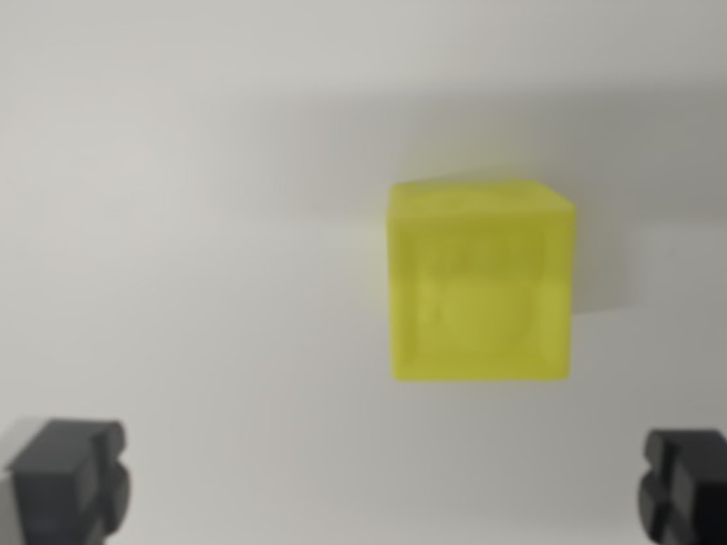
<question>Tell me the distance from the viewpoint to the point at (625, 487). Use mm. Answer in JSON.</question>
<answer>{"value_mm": 265}</answer>
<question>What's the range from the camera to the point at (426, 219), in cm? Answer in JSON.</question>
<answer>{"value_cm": 19.2}</answer>
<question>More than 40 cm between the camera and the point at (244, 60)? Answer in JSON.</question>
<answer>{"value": false}</answer>
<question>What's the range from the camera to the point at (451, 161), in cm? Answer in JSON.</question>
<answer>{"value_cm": 23.7}</answer>
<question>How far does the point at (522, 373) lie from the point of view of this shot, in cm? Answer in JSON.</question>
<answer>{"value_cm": 20.3}</answer>
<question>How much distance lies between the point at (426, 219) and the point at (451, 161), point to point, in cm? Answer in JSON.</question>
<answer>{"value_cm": 5.3}</answer>
